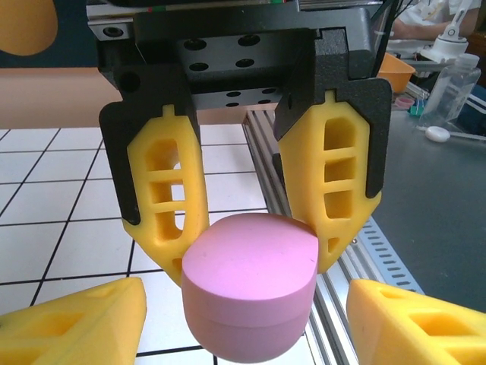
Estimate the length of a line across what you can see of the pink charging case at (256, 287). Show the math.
True size ≈ 3.7 cm
Opposite edges: (181, 285), (314, 290)
Size in pixels = sqrt((314 - 181)^2 + (290 - 285)^2) = 133 px
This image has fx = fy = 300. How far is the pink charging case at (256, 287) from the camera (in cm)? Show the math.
Depth = focal length * true size / size in pixels = 300 * 3.7 / 133 = 8.3 cm
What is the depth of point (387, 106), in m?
0.09
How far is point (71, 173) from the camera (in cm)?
52.3
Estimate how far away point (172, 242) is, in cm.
10.0
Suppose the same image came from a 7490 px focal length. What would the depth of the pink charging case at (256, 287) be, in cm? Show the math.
Depth = focal length * true size / size in pixels = 7490 * 3.7 / 133 = 208.4 cm
